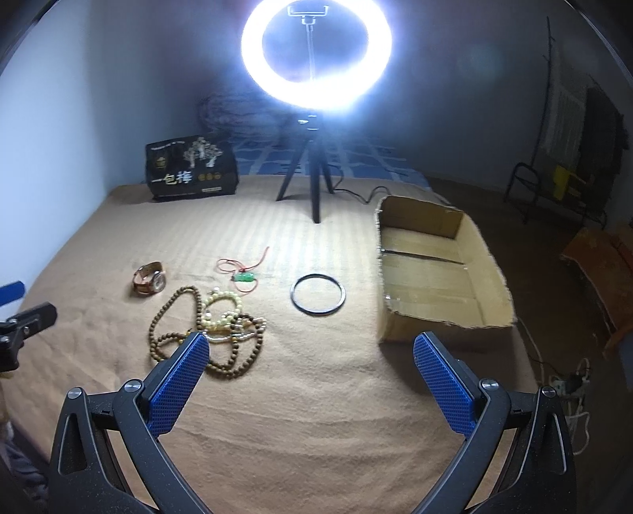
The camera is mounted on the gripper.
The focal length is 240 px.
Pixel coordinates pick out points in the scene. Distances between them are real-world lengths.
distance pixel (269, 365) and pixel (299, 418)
67 mm
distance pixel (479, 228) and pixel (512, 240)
241 mm
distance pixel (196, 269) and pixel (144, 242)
170 mm
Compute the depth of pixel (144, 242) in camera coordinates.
402 mm
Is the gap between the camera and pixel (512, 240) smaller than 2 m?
yes
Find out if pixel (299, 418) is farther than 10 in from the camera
no
